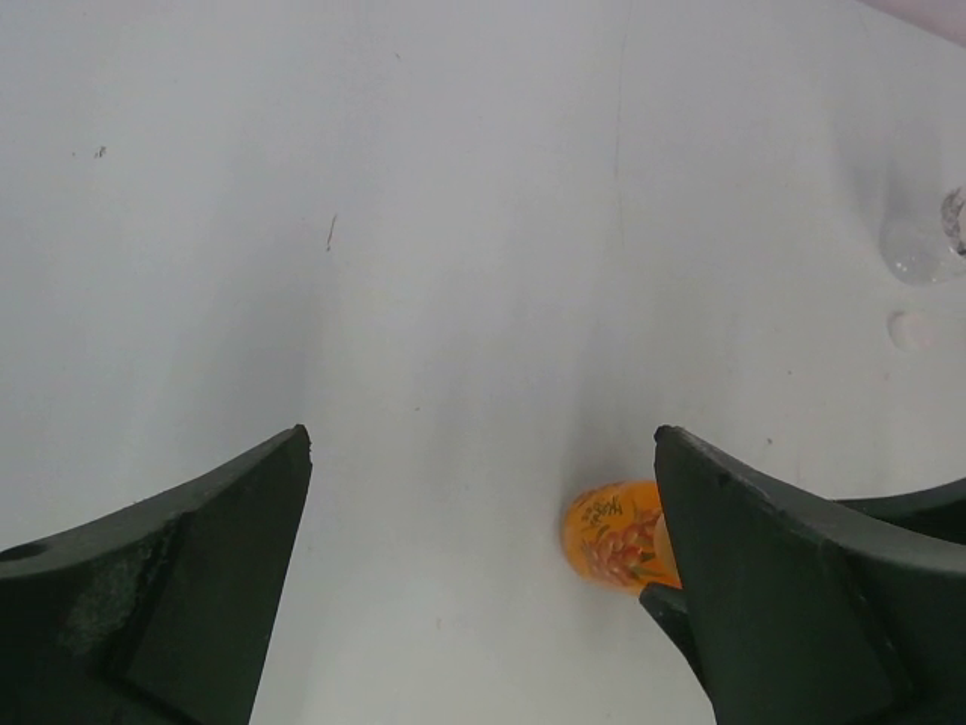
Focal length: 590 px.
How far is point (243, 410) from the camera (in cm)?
33.7
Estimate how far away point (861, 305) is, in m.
0.48
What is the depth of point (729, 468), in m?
0.11
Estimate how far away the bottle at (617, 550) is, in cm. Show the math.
Physical size: about 6.1 cm
Endpoints: (602, 487), (628, 593)
Apparent size = sqrt((628 - 602)^2 + (593 - 487)^2) = 109 px
Distance from the camera = focal length * physical size / apparent size = 590 * 6.1 / 109 = 33.0 cm
